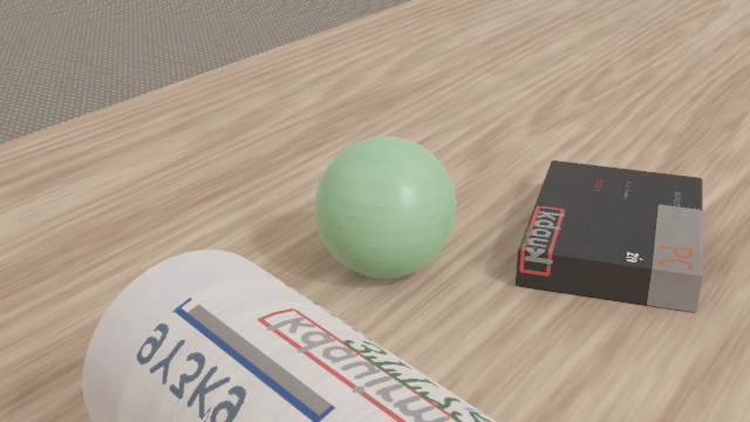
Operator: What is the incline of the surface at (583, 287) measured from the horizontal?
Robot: 90 degrees
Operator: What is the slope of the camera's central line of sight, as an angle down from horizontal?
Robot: 24 degrees
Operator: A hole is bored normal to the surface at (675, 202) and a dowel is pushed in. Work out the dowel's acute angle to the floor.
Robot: 90 degrees
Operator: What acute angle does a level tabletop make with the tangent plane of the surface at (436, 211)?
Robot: 76 degrees
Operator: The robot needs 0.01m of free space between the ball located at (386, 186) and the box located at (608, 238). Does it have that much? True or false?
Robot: true
